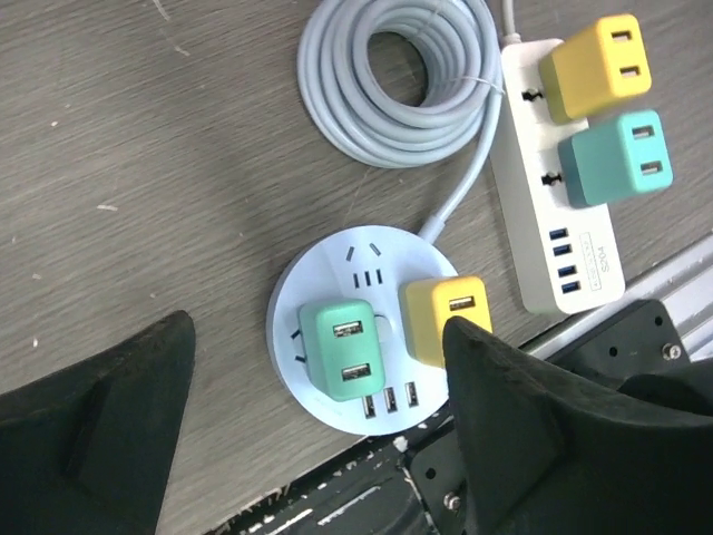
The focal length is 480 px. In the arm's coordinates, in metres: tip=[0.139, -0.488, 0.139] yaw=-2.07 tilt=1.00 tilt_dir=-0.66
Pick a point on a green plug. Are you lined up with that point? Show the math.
Green plug: pixel (341, 348)
Spot straight below the gripper: (274, 326)
Gap right in the image ~ 0.020 m
Gap up in the image ~ -0.008 m
Image right, in the arm's axes = (cos(yaw), sin(yaw)) = (cos(-2.07), sin(-2.07)) = (-0.479, -0.878)
Image up, in the arm's axes = (-sin(yaw), cos(yaw)) = (0.878, -0.479)
Move = gap right * image right + gap up * image up = 0.020 * (-0.479, -0.878) + (-0.008) * (0.878, -0.479) = (-0.017, -0.014) m
New position = tip + move = (0.139, -0.488) + (-0.017, -0.014) = (0.122, -0.502) m
Length of the move = sqrt((-0.017)**2 + (-0.014)**2) = 0.022 m
Lined up (within 0.02 m)? 0.022 >= 0.02, so no
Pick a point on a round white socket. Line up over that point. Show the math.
Round white socket: pixel (361, 251)
Spot straight below the gripper: (274, 326)
Gap right in the image ~ 0.044 m
Gap up in the image ~ 0.039 m
Image right, in the arm's axes = (cos(yaw), sin(yaw)) = (cos(-2.07), sin(-2.07)) = (-0.479, -0.878)
Image up, in the arm's axes = (-sin(yaw), cos(yaw)) = (0.878, -0.479)
Move = gap right * image right + gap up * image up = 0.044 * (-0.479, -0.878) + 0.039 * (0.878, -0.479) = (0.013, -0.057) m
New position = tip + move = (0.139, -0.488) + (0.013, -0.057) = (0.152, -0.545) m
Length of the move = sqrt(0.013**2 + (-0.057)**2) = 0.058 m
Already lined up (within 0.02 m)? 0.058 >= 0.02, so no
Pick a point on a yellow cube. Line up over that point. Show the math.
Yellow cube: pixel (593, 66)
Spot straight below the gripper: (274, 326)
Gap right in the image ~ 0.151 m
Gap up in the image ~ 0.132 m
Image right, in the arm's axes = (cos(yaw), sin(yaw)) = (cos(-2.07), sin(-2.07)) = (-0.479, -0.878)
Image up, in the arm's axes = (-sin(yaw), cos(yaw)) = (0.878, -0.479)
Move = gap right * image right + gap up * image up = 0.151 * (-0.479, -0.878) + 0.132 * (0.878, -0.479) = (0.044, -0.196) m
New position = tip + move = (0.139, -0.488) + (0.044, -0.196) = (0.183, -0.684) m
Length of the move = sqrt(0.044**2 + (-0.196)**2) = 0.201 m
Already lined up (within 0.02 m)? 0.201 >= 0.02, so no
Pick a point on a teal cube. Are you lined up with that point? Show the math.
Teal cube: pixel (616, 156)
Spot straight below the gripper: (274, 326)
Gap right in the image ~ 0.161 m
Gap up in the image ~ 0.084 m
Image right, in the arm's axes = (cos(yaw), sin(yaw)) = (cos(-2.07), sin(-2.07)) = (-0.479, -0.878)
Image up, in the arm's axes = (-sin(yaw), cos(yaw)) = (0.878, -0.479)
Move = gap right * image right + gap up * image up = 0.161 * (-0.479, -0.878) + 0.084 * (0.878, -0.479) = (-0.003, -0.182) m
New position = tip + move = (0.139, -0.488) + (-0.003, -0.182) = (0.136, -0.670) m
Length of the move = sqrt((-0.003)**2 + (-0.182)**2) = 0.182 m
Lined up (within 0.02 m)? 0.182 >= 0.02, so no
